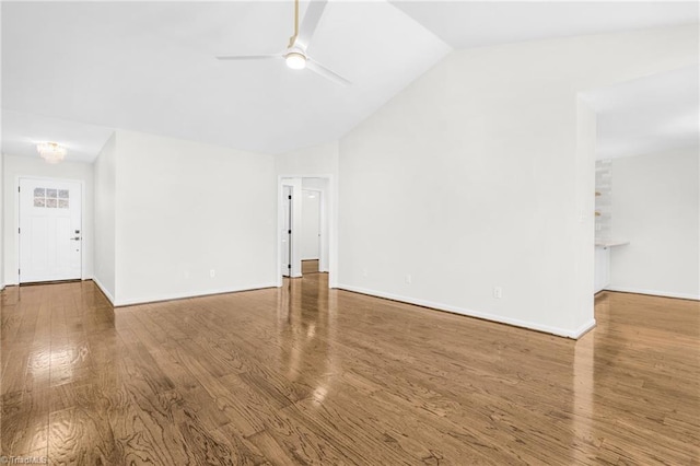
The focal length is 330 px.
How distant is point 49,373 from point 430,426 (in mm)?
2809

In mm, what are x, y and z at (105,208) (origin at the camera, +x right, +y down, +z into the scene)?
(-4035, -406, 5441)

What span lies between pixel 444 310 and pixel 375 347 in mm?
1644

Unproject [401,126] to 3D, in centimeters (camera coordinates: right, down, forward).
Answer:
(78, -160, 494)

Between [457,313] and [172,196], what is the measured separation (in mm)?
4523

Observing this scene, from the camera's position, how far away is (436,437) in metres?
1.76

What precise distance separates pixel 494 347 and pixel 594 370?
75cm

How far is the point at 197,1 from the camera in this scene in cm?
279

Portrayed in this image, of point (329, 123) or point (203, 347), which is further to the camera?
point (329, 123)

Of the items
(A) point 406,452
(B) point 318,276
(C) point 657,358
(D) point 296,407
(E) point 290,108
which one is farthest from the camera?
(B) point 318,276

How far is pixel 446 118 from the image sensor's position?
171 inches

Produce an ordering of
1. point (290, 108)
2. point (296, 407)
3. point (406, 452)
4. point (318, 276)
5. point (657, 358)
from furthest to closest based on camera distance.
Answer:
point (318, 276), point (290, 108), point (657, 358), point (296, 407), point (406, 452)

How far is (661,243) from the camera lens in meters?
5.46

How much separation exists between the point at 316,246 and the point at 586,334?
813 centimetres

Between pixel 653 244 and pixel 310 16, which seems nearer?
pixel 310 16

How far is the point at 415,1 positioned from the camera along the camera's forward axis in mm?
3115

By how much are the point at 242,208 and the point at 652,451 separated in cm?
570

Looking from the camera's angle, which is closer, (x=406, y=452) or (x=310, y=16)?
(x=406, y=452)

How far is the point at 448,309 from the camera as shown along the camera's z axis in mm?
4328

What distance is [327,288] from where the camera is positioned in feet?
20.1

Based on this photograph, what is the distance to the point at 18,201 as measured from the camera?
20.7 ft

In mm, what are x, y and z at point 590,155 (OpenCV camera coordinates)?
(2613, -839, 3588)

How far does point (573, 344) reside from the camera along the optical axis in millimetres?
3164
